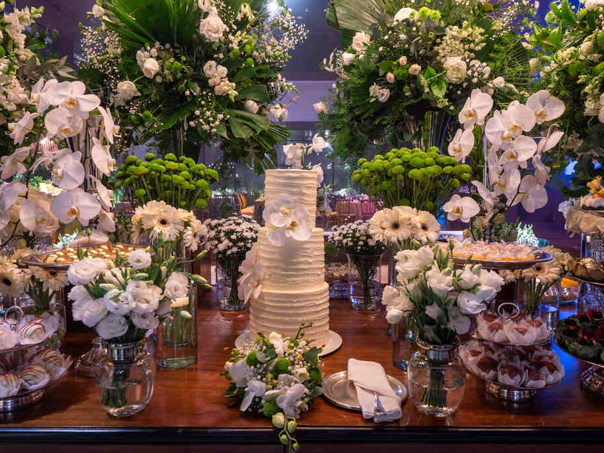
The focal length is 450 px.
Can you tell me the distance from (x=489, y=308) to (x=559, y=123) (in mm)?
675

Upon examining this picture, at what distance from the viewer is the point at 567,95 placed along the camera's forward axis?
4.75 ft

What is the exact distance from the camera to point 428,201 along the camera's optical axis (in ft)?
4.57

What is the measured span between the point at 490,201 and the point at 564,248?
8.99 ft

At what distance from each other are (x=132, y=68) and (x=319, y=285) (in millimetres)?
1176

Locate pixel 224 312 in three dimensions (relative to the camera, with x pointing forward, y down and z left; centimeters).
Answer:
(178, 34, 31)

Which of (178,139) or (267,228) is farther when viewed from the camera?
(178,139)

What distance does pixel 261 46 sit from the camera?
1.94m

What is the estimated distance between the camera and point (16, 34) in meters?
1.46

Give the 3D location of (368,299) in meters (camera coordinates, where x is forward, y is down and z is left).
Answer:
(1.80, 0.30, -0.27)

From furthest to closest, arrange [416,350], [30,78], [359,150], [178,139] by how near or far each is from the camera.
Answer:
[359,150] > [178,139] > [30,78] > [416,350]

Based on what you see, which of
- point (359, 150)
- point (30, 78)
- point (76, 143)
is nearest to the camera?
point (76, 143)

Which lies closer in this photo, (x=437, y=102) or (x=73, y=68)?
(x=437, y=102)

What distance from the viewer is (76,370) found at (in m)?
1.21

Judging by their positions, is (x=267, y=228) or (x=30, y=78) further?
(x=30, y=78)

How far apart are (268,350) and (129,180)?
71 centimetres

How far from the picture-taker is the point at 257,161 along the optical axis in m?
2.08

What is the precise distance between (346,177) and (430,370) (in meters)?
5.14

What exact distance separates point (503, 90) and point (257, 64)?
1024 mm

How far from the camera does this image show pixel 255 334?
1.36 metres

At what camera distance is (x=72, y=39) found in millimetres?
2463

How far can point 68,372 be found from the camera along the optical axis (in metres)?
1.22

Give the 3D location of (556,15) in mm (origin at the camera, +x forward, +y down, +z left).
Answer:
(1505, -717, -865)
